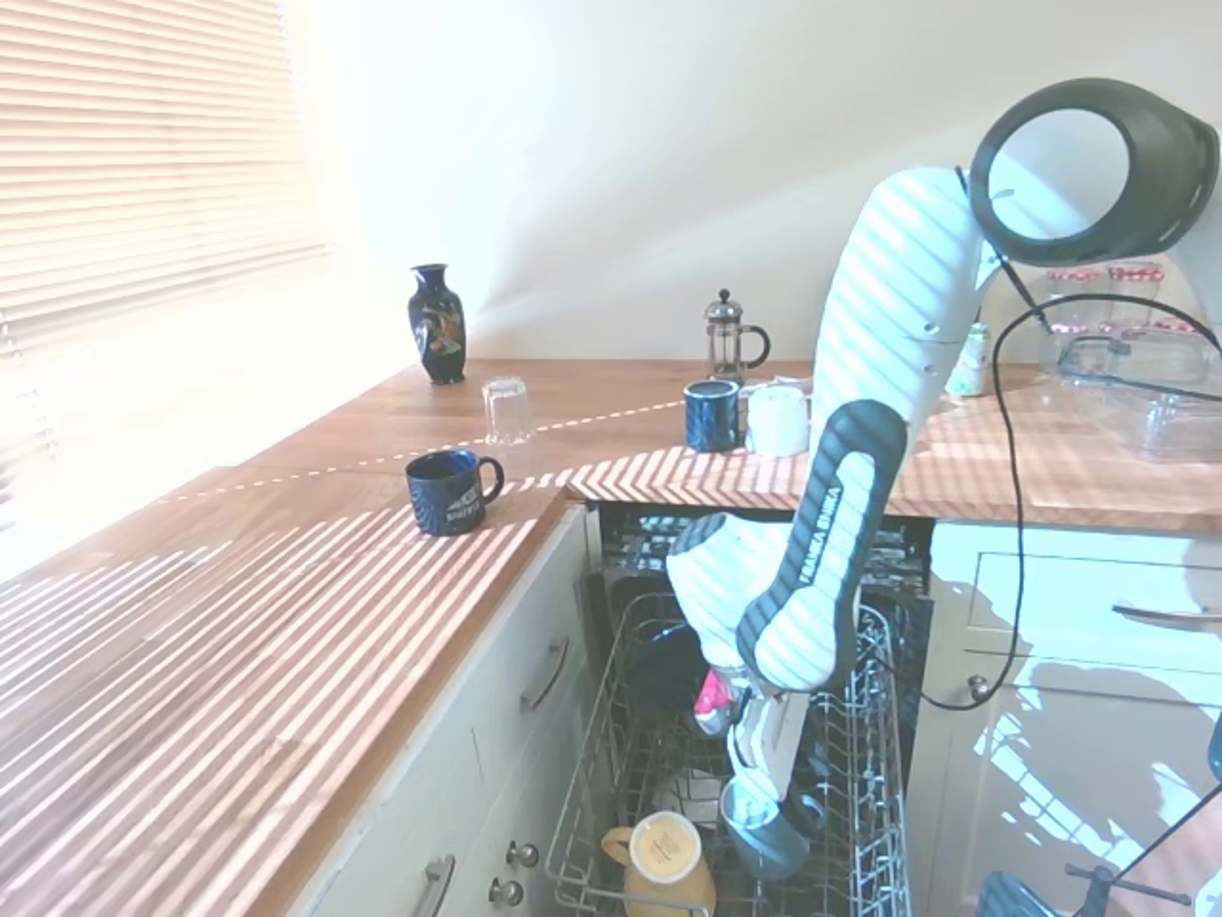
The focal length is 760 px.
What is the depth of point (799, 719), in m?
0.798
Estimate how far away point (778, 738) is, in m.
0.744
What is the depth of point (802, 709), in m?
0.813
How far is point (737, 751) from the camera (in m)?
0.703
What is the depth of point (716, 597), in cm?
71.6
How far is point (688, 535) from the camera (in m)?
0.745
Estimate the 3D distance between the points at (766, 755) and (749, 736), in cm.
2.4
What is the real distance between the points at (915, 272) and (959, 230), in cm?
3.9
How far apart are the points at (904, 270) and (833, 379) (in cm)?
9.4
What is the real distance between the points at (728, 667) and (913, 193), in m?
0.454
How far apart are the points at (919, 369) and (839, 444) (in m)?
0.081
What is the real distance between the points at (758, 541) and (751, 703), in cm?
16.7
